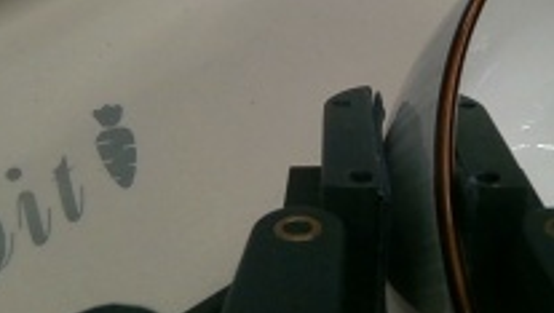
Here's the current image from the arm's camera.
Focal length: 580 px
**Is it more than 70 millimetres from the camera to the tray floor at (105, 52)? Reply YES or NO.**
YES

**camera to point (137, 156) distance pls
Roughly is fine. Don't use digits.**
one hundred thirty-eight millimetres

**Depth difference? point (317, 22) vs. point (453, 236). Roughly is fine. Don't use digits.**
eighty-nine millimetres

**How far do you reckon point (137, 156) is from the tray floor at (105, 52)? Roughly is fine. Don't use digits.**
twenty-eight millimetres

**nearer the camera? point (483, 252) or point (274, 116)**
point (483, 252)

**what is distance of point (54, 102) to the camera
Roughly is fine. Don't use digits.**
one hundred thirty-eight millimetres

**Please estimate how far point (54, 102) lies from point (180, 300). Roughly is fine. Don't use digits.**
fifty-three millimetres

